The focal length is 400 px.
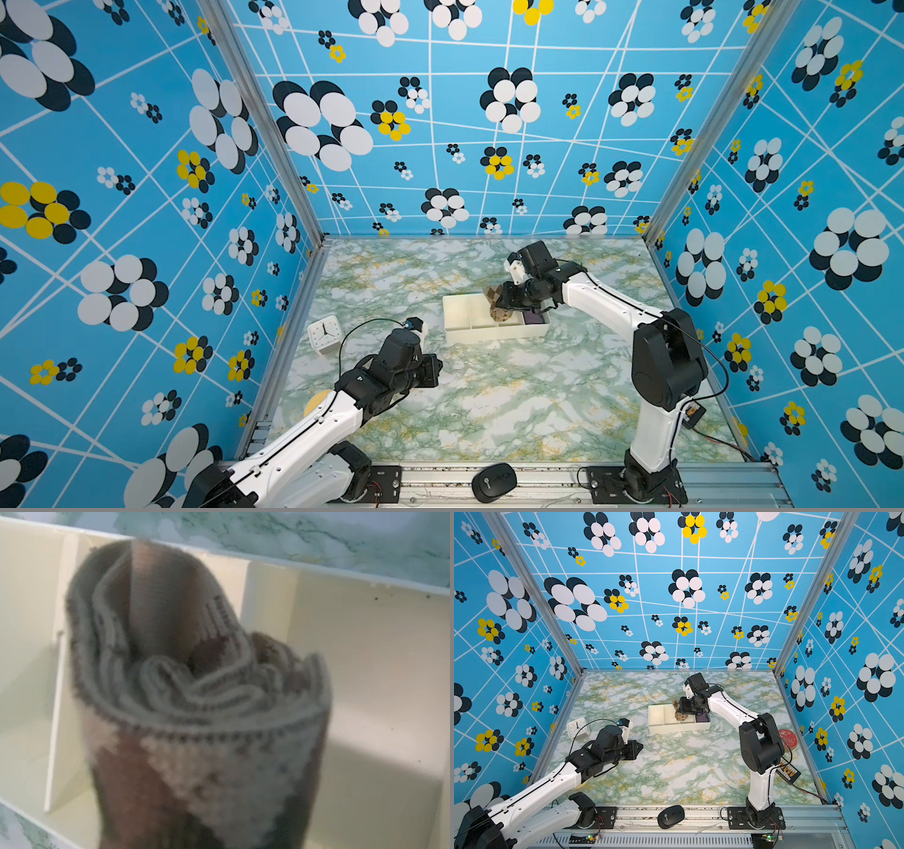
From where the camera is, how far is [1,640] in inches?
7.86

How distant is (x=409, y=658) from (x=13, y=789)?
7.08 inches

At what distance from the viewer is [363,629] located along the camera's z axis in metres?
0.17

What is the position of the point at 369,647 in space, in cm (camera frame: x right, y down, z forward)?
(5.9, -1.4, 17.1)

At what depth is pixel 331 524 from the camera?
17.1cm

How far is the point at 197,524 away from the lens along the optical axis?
0.637 feet

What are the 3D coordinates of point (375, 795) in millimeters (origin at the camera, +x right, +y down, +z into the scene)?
(62, 43, 183)

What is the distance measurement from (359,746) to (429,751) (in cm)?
2.5

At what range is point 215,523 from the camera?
0.625 ft

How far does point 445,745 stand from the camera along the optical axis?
6.64 inches

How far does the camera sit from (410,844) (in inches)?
7.21

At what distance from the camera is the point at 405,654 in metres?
0.17

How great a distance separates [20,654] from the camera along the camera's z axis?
0.695 ft

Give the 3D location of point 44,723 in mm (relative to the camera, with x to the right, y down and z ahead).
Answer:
(-106, 23, 233)
